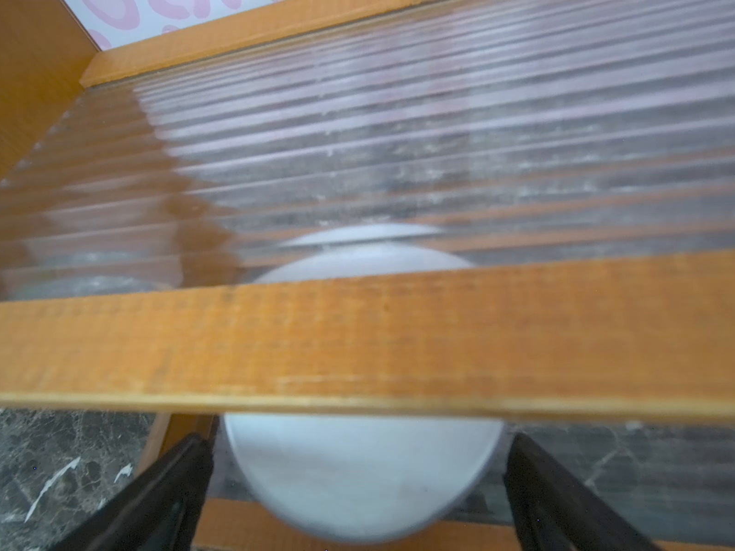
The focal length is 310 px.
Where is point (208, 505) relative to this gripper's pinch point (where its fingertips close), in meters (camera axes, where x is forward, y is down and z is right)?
(0.066, 0.065, -0.081)

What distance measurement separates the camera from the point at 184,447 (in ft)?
0.267

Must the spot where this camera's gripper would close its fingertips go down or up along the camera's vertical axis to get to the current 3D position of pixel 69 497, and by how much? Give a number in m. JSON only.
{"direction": "down", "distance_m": 0.089}

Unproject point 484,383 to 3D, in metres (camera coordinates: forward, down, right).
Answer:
(0.040, 0.013, 0.015)

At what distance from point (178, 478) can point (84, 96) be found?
0.149m

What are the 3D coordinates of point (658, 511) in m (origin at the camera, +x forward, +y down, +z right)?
(0.146, 0.100, 0.132)

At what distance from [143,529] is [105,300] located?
4.6 cm

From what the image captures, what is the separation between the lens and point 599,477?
15.5cm

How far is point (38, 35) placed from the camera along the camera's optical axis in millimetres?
114

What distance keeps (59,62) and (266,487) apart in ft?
0.565

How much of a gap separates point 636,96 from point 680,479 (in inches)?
6.90

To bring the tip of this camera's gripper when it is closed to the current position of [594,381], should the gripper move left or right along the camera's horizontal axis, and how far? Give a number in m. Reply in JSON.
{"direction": "right", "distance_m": 0.031}

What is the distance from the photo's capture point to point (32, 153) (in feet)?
0.353

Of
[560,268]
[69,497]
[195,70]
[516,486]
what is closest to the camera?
[560,268]

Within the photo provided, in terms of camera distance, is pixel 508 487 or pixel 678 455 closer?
pixel 508 487

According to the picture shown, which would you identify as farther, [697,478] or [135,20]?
[135,20]

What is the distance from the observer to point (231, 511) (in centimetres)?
15.8

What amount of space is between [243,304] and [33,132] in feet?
0.427

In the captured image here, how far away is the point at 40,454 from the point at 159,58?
0.898 ft

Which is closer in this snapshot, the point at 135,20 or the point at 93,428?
the point at 93,428

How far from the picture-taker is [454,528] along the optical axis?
5.52 inches

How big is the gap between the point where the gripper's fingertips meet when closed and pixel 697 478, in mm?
170

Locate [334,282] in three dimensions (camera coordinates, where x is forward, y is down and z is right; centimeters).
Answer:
(5.2, 0.1, -0.6)

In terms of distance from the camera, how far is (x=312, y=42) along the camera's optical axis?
11.1 cm

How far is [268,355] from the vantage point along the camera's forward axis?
0.155 ft

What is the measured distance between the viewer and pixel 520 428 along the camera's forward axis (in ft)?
0.558

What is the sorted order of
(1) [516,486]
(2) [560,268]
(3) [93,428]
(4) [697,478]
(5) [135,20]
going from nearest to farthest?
(2) [560,268] → (1) [516,486] → (4) [697,478] → (3) [93,428] → (5) [135,20]
